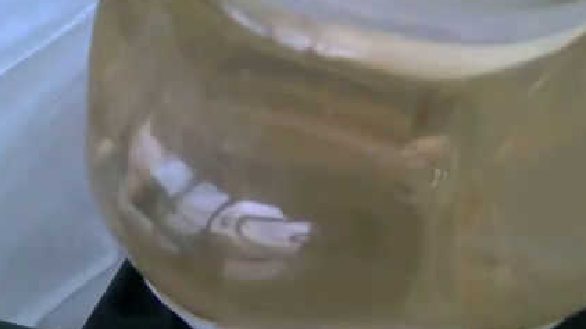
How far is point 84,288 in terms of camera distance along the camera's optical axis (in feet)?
0.609

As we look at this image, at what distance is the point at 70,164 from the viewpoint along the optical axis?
187 mm

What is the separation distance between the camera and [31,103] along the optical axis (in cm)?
16.3

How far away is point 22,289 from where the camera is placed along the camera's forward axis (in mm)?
179

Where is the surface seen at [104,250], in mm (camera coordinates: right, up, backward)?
(-82, -37, -191)

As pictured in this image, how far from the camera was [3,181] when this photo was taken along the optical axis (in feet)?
0.557

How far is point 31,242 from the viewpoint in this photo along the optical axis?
0.181m

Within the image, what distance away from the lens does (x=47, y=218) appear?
0.184 m

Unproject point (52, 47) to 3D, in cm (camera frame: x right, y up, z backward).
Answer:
(-8.5, 4.1, -15.9)

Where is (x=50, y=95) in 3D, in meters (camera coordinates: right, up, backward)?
(-0.091, 0.026, -0.168)

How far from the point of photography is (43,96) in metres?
0.165

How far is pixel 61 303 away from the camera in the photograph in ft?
0.597
